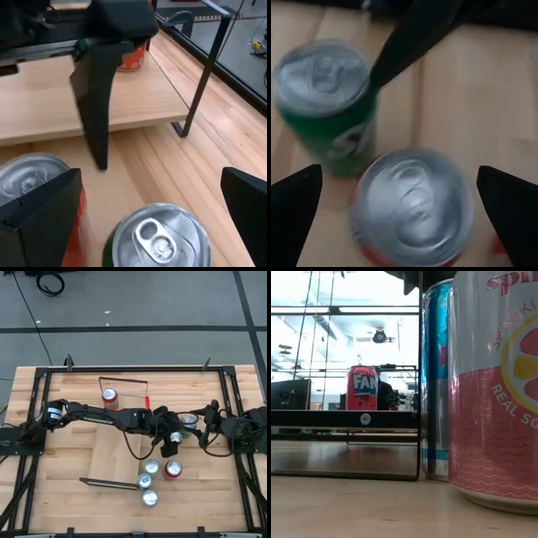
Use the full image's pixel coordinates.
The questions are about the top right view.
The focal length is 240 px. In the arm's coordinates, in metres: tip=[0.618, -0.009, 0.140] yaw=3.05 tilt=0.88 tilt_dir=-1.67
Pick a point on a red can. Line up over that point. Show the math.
Red can: pixel (410, 204)
Spot straight below the gripper: (402, 182)
Error right in the picture ~ 0.004 m
Error up in the picture ~ -0.010 m
Picture right, in the arm's axes = (cos(yaw), sin(yaw)) = (cos(3.05), sin(3.05)) = (-0.996, 0.091)
Picture up, in the arm's axes = (-sin(yaw), cos(yaw)) = (-0.091, -0.996)
Move = error right * picture right + error up * picture up = 0.004 * (-0.996, 0.091) + (-0.010) * (-0.091, -0.996) = (-0.003, 0.010) m
Goal = tip + move = (0.618, -0.009) + (-0.003, 0.010) = (0.615, 0.001) m
Length of the move = sqrt((-0.003)**2 + 0.010**2) = 0.010 m
Already lined up (within 0.02 m)? 0.010 < 0.02, so yes
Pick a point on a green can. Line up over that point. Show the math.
Green can: pixel (326, 107)
Spot straight below the gripper: (402, 182)
Error right in the picture ~ -0.040 m
Error up in the picture ~ 0.041 m
Picture right, in the arm's axes = (cos(yaw), sin(yaw)) = (cos(3.05), sin(3.05)) = (-0.996, 0.091)
Picture up, in the arm's axes = (-sin(yaw), cos(yaw)) = (-0.091, -0.996)
Move = error right * picture right + error up * picture up = -0.040 * (-0.996, 0.091) + 0.041 * (-0.091, -0.996) = (0.036, -0.044) m
Goal = tip + move = (0.618, -0.009) + (0.036, -0.044) = (0.654, -0.053) m
Length of the move = sqrt(0.036**2 + (-0.044)**2) = 0.057 m
Already lined up (within 0.02 m)? 0.057 >= 0.02, so no
